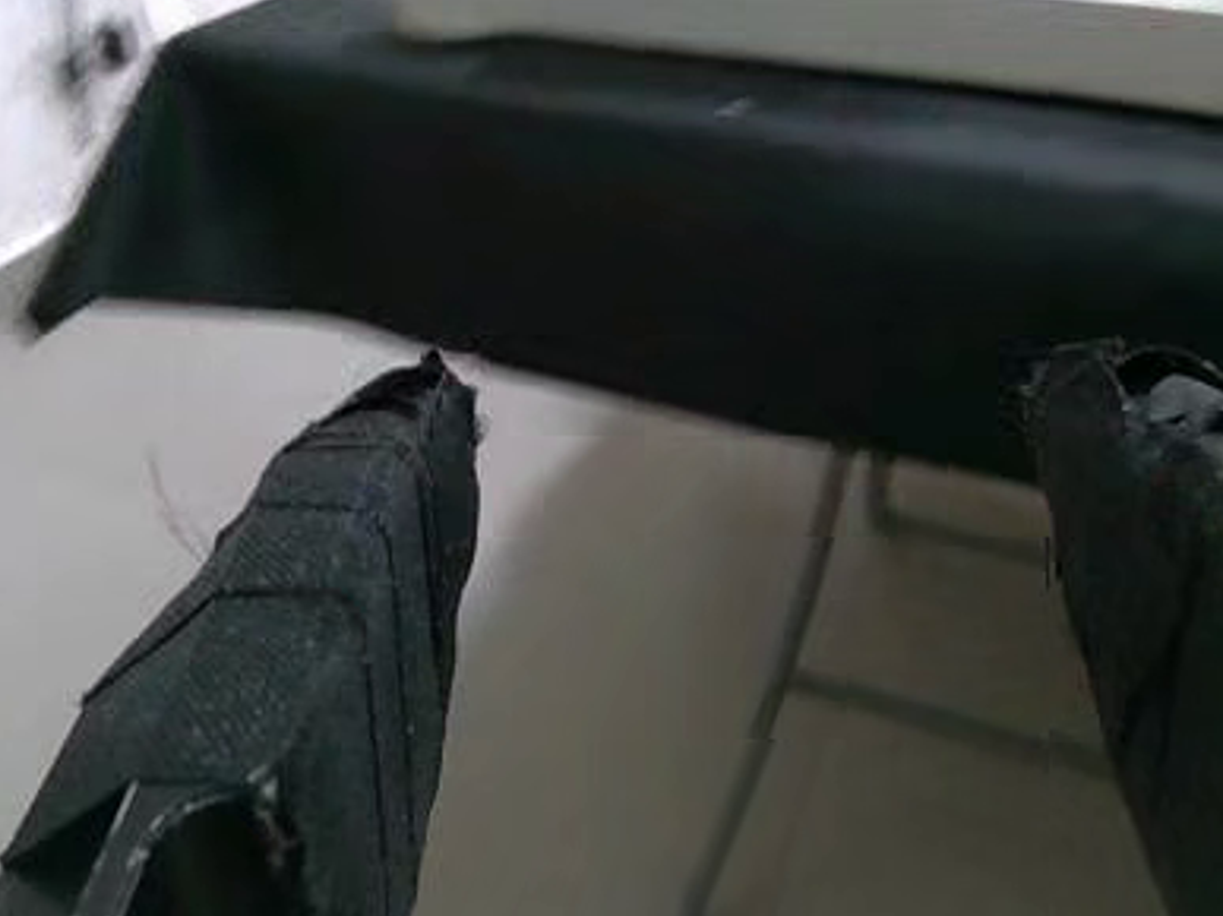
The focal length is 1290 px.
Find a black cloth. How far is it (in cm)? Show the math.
Pixel: (782, 251)
Edge pixels: (845, 443), (907, 85)
Span in the image = sqrt((907 - 845)^2 + (443 - 85)^2) = 363 px
True span ≈ 12.4 cm
Distance = focal length * true span / span in the image = 1290 * 12.4 / 363 = 44.1 cm
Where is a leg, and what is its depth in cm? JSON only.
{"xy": [703, 882], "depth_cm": 96.0}
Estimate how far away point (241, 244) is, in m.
0.510
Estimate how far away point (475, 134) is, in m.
0.457
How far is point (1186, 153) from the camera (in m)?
0.391
